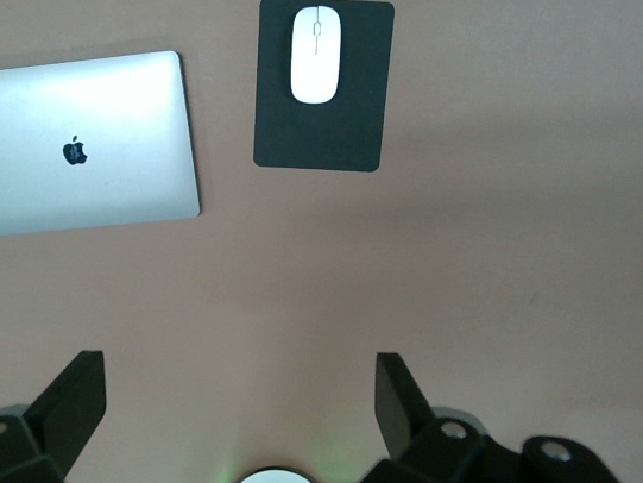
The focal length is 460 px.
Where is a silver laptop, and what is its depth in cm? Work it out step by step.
Position in the image: (68, 144)
Edge pixels: (61, 63), (79, 227)
Apparent span = √((79 − 61)² + (227 − 63)²) = 165 px
True span ≈ 21.2 cm
Distance from the camera = focal length × true span / apparent span = 460 × 21.2 / 165 = 59.1 cm
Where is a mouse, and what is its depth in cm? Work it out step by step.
Position in the image: (316, 33)
Edge pixels: (314, 103), (317, 5)
Apparent span = √((317 − 314)² + (103 − 5)²) = 98 px
True span ≈ 11.3 cm
Distance from the camera = focal length × true span / apparent span = 460 × 11.3 / 98 = 53.0 cm
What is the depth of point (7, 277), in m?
0.643
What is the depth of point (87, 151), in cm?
59.4
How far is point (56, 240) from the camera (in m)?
0.630
